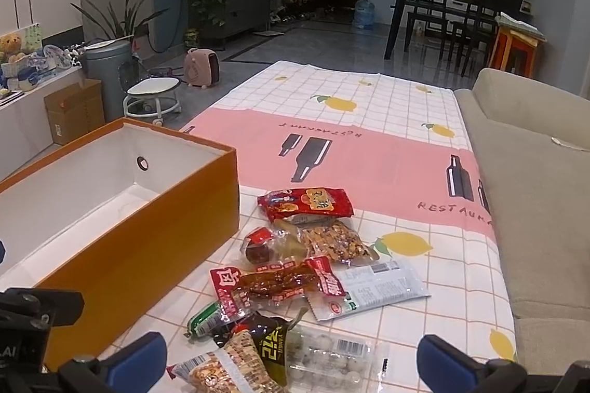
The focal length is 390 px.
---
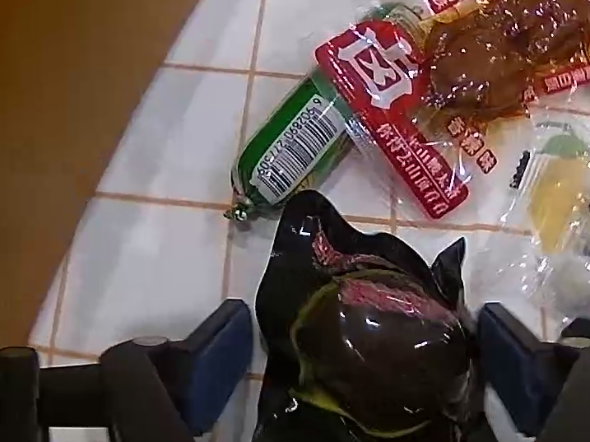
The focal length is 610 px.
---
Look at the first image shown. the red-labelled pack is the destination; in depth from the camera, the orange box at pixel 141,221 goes farther
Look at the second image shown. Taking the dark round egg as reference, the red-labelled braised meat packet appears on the right side in the photo.
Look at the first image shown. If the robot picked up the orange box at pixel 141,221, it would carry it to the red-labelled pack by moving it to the right in the frame.
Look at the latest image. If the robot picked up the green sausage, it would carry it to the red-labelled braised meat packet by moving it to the right in the frame.
